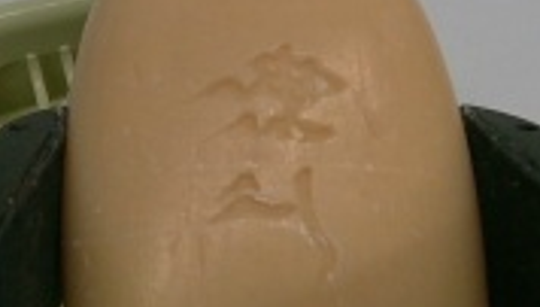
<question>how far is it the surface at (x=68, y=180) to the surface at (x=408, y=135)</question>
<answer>around 1.7 in</answer>
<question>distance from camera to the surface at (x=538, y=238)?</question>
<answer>around 3.2 in</answer>
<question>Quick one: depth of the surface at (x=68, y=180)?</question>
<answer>around 3.3 in</answer>
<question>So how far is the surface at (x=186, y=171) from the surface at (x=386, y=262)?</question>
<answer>around 1.0 in</answer>
